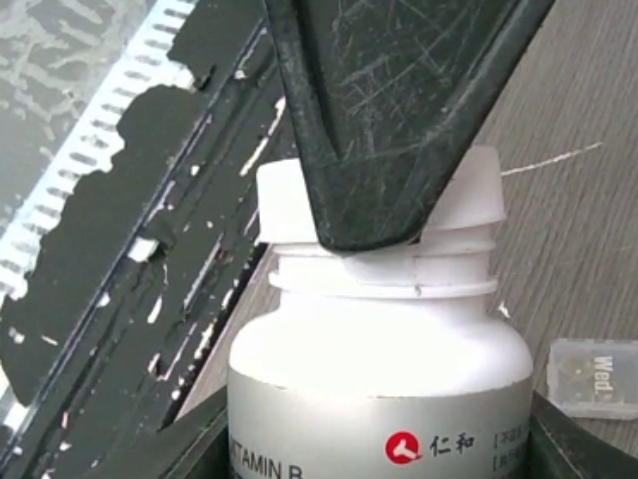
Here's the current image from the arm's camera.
Q: Report the depth value at the point at x=279, y=445. Use cm.
A: 9.4cm
Q: Can you tell if the point at x=497, y=7 is closer to the camera than the point at x=621, y=172? (Y/N)
A: Y
Q: Please report how much more distance separates the camera from the point at x=124, y=266 than from the point at x=379, y=48. Use cm.
A: 24.9cm
Q: How far back from the lens is the point at x=198, y=363? Use cm.
A: 30.9cm
